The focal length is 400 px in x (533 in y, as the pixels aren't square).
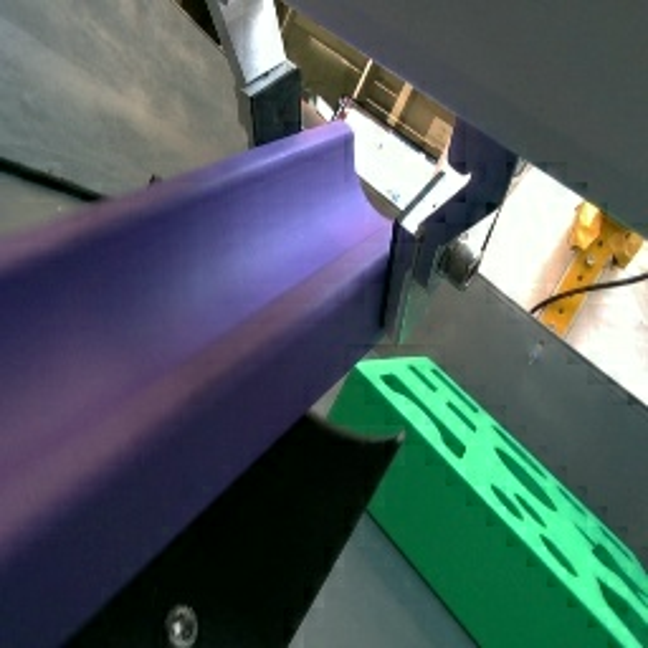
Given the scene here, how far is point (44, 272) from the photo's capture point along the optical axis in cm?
7.8

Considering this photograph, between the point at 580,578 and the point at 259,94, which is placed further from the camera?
the point at 580,578

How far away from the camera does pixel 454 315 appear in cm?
52.7

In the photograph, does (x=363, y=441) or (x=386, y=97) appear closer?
(x=363, y=441)

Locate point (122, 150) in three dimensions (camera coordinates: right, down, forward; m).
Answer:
(-0.170, -0.114, 0.344)

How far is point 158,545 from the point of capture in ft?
0.276

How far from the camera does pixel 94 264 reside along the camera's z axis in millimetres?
85

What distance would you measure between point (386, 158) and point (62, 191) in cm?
302.0

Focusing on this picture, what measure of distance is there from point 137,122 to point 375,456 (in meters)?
0.356

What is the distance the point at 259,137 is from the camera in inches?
5.30

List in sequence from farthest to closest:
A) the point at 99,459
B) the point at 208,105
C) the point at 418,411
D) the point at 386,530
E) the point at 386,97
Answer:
the point at 386,97 > the point at 208,105 > the point at 418,411 > the point at 386,530 > the point at 99,459

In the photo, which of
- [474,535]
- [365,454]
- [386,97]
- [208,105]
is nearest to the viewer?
[365,454]

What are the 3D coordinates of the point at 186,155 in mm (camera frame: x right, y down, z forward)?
(-139, -134, 418)

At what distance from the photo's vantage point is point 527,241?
0.581 metres

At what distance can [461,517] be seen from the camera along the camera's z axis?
8.37 inches

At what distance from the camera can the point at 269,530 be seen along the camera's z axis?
0.406 ft

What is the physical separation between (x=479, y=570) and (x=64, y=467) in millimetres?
207

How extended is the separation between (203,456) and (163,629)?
0.049m

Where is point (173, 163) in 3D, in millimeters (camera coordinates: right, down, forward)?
(-145, -122, 399)

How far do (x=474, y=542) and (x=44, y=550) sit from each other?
0.203 m

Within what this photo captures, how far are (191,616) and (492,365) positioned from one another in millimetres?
468

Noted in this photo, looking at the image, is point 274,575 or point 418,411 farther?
point 418,411

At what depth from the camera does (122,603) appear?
0.352 feet
